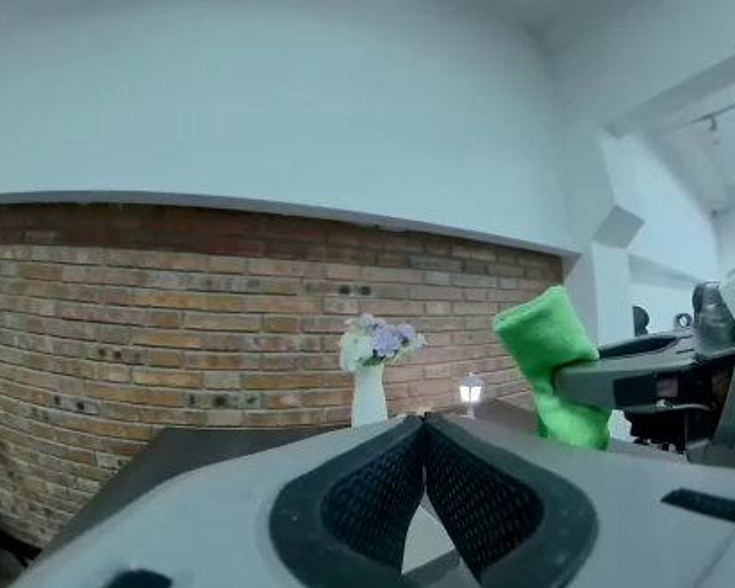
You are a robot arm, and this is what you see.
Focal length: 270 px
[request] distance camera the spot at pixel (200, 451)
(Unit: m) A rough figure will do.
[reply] Roughly 0.60 metres.
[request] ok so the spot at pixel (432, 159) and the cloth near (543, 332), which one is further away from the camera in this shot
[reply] The spot at pixel (432, 159).
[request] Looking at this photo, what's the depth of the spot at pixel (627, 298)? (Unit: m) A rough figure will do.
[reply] Roughly 1.03 metres.
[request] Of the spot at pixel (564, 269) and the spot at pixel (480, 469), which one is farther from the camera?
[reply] The spot at pixel (564, 269).
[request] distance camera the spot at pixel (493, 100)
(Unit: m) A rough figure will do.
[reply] Roughly 0.98 metres.
